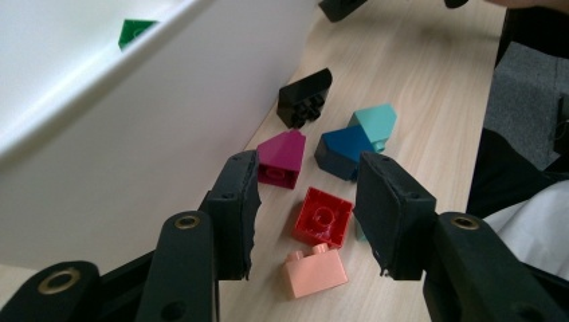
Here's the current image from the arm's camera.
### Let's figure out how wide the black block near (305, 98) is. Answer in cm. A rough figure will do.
Around 5 centimetres

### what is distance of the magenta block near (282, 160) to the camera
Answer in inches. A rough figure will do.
Around 8 inches

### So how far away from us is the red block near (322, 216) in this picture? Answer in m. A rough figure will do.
Around 0.20 metres

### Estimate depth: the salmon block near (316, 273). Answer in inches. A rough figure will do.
Around 6 inches

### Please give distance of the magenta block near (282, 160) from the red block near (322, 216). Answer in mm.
Around 46 millimetres

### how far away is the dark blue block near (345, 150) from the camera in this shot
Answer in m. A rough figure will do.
Around 0.20 metres

